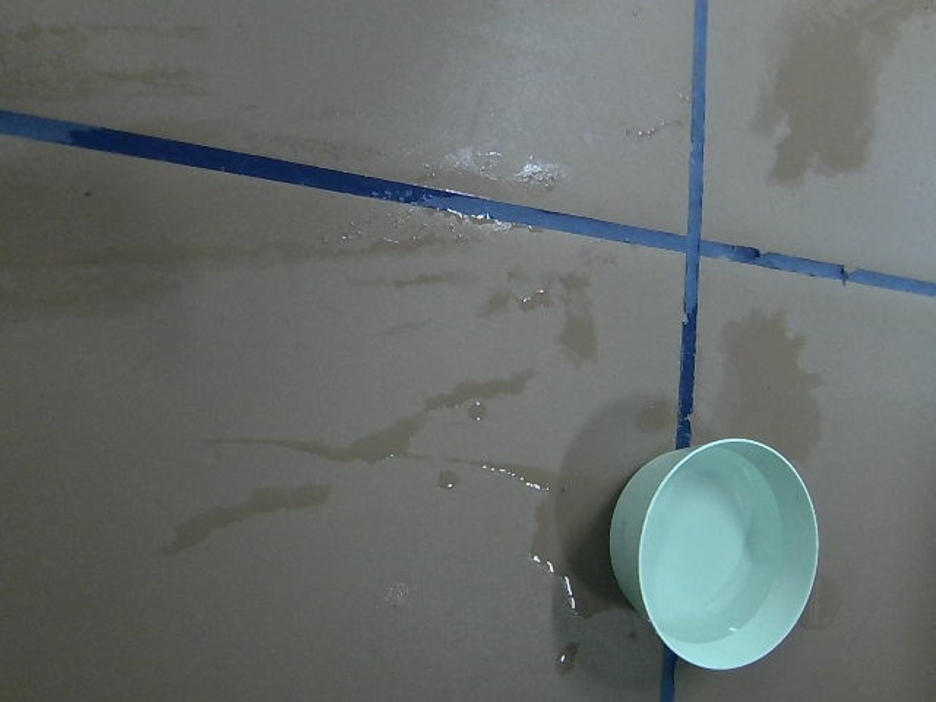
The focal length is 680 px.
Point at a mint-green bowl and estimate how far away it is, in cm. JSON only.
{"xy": [717, 553], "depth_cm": 39.5}
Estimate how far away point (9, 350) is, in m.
0.275
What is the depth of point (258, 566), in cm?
30.9
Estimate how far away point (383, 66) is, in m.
0.338
